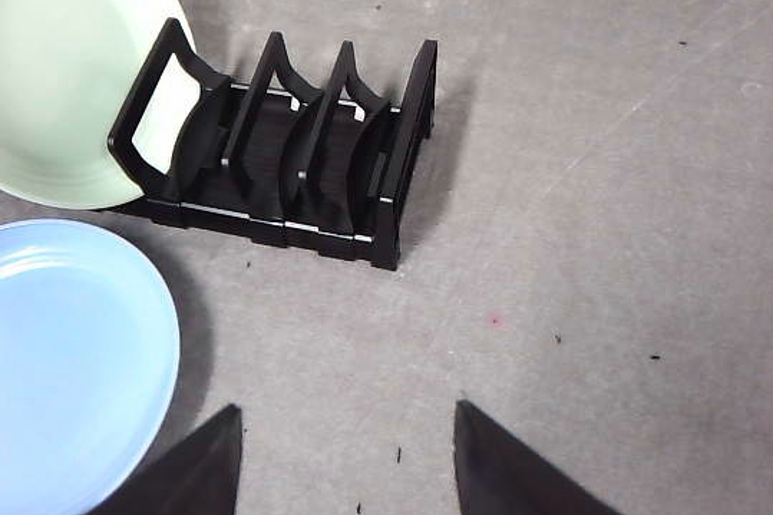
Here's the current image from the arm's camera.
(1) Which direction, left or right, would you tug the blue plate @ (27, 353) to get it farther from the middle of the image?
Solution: Left
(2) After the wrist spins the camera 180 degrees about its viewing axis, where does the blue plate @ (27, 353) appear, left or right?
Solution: Right
